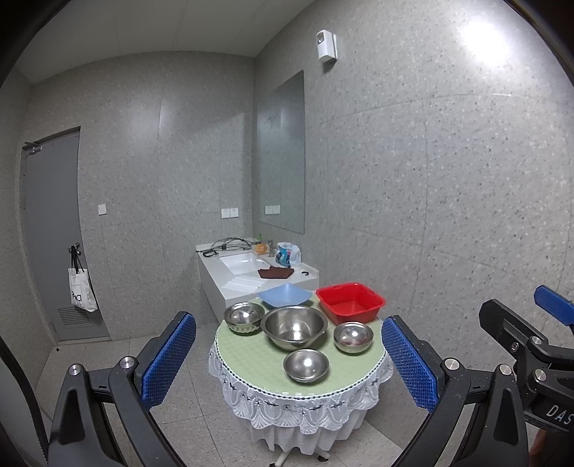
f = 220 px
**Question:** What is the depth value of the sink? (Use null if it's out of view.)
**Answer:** 152.1 centimeters

